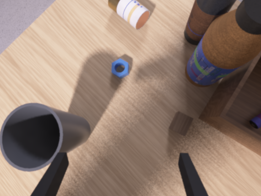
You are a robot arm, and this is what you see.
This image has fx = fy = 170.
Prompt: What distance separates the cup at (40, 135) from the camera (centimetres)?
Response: Estimated at 22.7 cm.

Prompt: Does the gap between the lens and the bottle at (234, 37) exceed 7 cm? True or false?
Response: True

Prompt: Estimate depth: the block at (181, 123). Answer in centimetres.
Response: About 23.5 cm.

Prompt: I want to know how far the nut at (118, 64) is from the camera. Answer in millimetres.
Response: Close to 277 mm.

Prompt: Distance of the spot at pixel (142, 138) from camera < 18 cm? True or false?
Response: False

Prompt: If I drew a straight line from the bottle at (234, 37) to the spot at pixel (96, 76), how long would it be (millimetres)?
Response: Around 205 mm.

